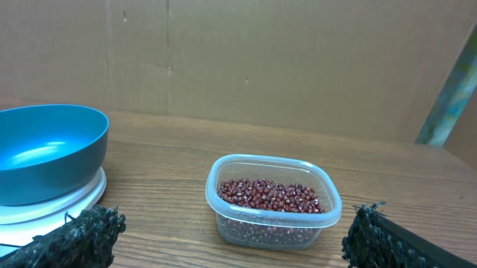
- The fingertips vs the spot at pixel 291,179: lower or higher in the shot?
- Lower.
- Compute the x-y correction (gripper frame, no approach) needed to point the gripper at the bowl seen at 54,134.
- 11 inches left and 3 inches down.
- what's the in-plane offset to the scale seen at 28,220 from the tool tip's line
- 9 inches left and 5 inches down.
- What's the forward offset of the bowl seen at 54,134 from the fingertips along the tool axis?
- 10 inches.
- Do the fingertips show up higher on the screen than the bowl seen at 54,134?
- No.
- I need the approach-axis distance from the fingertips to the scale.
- 5 inches.
